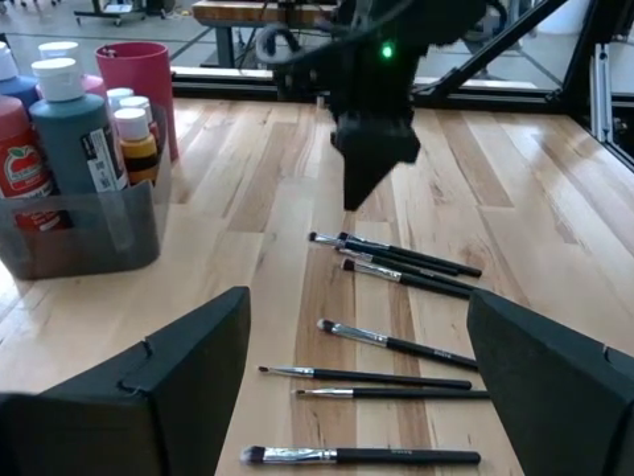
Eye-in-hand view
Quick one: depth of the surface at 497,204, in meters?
The surface at 497,204 sits about 0.476 meters away.

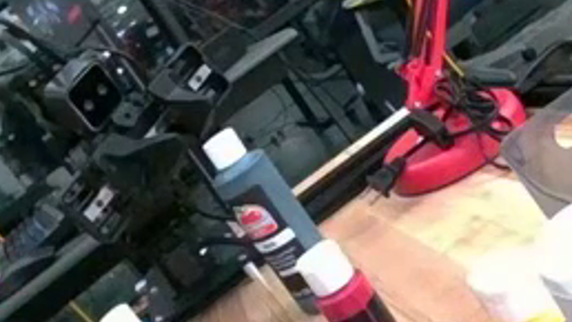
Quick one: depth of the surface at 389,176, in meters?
The surface at 389,176 sits about 0.674 meters away.

